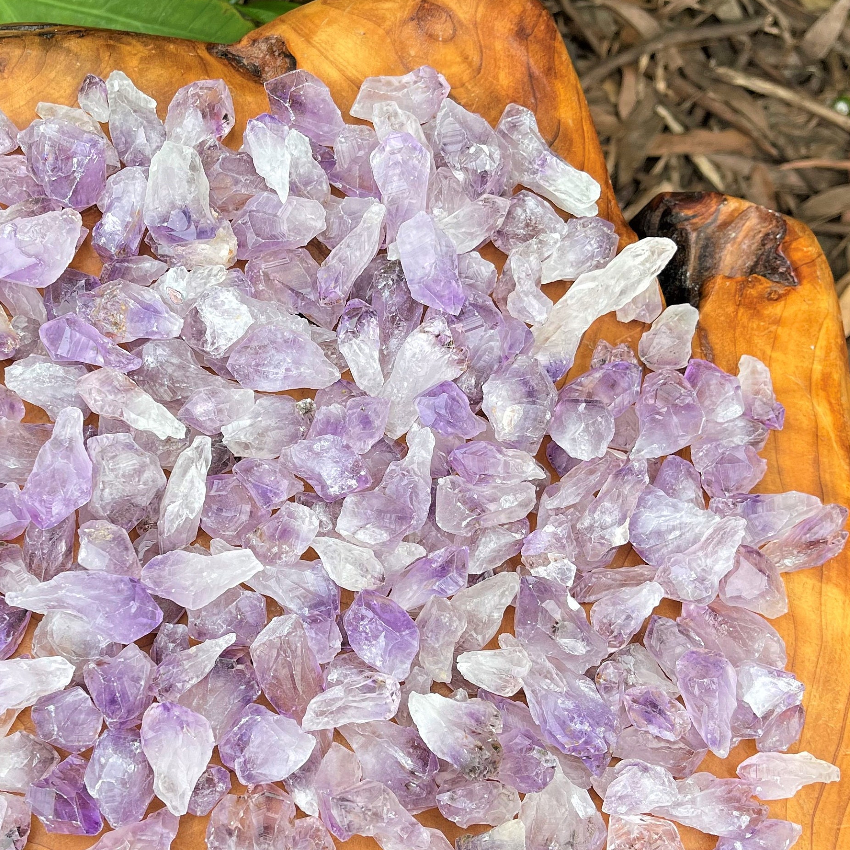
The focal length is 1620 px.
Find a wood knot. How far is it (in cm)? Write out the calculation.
Location: (717, 243)
Edges: (633, 223), (790, 260)
Span in the image = √((790 − 633)² + (260 − 223)²) = 161 px
Physical span ≈ 4.4 cm
Depth = focal length × physical span / span in the image = 1620 × 4.4 / 161 = 44.3 cm
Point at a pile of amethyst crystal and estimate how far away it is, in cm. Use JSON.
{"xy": [305, 529], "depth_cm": 39.8}
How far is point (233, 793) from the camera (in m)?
0.39
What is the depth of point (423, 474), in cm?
40.3
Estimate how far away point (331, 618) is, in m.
0.40
